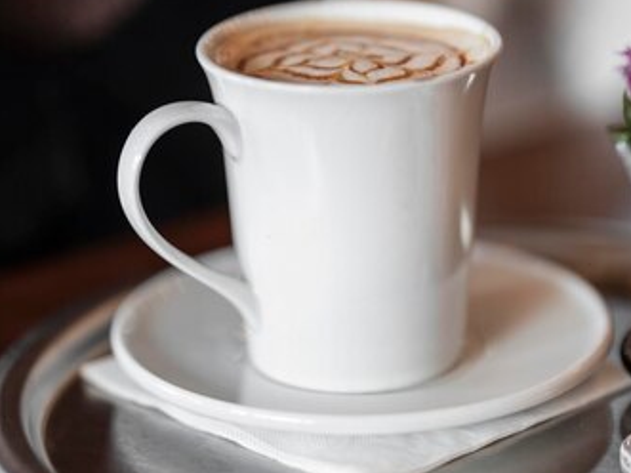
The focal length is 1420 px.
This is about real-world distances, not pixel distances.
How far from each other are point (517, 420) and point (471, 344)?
66 millimetres

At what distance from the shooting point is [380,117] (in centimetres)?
51

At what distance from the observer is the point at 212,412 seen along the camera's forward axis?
547 mm

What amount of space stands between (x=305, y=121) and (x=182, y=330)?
149mm

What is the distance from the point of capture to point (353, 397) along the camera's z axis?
559 millimetres

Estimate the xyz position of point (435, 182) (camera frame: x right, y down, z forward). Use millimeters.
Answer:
(46, -21, 540)

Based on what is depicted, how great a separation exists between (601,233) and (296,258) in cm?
27

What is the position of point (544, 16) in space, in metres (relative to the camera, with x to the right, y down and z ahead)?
(0.25, -0.24, 1.51)

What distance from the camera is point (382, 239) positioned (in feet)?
1.78

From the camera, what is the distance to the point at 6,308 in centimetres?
72

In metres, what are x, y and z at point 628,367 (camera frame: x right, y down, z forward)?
(0.13, 0.05, 0.58)

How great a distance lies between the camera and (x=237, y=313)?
646 millimetres

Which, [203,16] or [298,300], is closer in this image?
[298,300]

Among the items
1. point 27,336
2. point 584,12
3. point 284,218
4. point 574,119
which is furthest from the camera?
point 584,12

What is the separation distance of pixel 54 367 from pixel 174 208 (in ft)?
1.81

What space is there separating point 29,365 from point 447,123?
0.72 feet

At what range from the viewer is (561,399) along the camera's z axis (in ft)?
1.84

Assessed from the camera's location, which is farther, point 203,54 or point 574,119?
point 574,119

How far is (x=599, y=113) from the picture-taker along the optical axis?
40.4 inches

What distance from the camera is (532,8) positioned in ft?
4.96

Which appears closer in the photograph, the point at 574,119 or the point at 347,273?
the point at 347,273

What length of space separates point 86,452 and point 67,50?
62 cm

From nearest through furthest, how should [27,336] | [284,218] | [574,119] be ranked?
[284,218]
[27,336]
[574,119]
